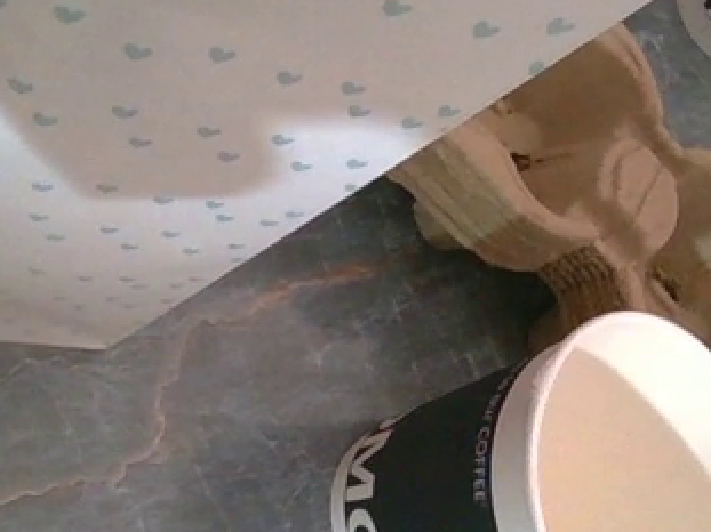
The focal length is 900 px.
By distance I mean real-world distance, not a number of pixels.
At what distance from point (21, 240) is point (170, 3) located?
0.080 m

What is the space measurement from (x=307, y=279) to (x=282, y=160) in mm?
169

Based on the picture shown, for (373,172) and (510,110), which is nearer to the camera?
(373,172)

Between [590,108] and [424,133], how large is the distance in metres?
0.222

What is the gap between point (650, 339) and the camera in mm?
241

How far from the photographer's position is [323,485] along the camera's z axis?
29.3 cm

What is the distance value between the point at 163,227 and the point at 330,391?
0.487 ft

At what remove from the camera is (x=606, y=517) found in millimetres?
236

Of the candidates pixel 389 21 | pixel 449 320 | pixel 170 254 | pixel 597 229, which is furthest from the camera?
pixel 449 320

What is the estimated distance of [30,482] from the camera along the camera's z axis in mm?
244

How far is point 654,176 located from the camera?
32.1cm

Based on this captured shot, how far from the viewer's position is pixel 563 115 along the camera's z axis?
0.350m

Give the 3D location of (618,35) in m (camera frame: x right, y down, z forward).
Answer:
(0.094, -0.082, 0.335)

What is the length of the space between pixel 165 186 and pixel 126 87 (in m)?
0.032

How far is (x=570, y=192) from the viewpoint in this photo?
313 mm

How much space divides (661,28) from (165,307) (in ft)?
1.140

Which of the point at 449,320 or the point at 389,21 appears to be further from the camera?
the point at 449,320

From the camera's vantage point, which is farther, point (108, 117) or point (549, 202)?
point (549, 202)

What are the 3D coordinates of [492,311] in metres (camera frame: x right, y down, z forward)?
(0.053, 0.018, 0.356)

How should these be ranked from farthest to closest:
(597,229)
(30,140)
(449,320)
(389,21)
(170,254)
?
(449,320) → (597,229) → (170,254) → (30,140) → (389,21)

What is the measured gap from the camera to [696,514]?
245 millimetres

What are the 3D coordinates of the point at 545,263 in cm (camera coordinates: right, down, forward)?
(6.4, 0.0, 30.9)

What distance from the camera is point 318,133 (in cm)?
13.8
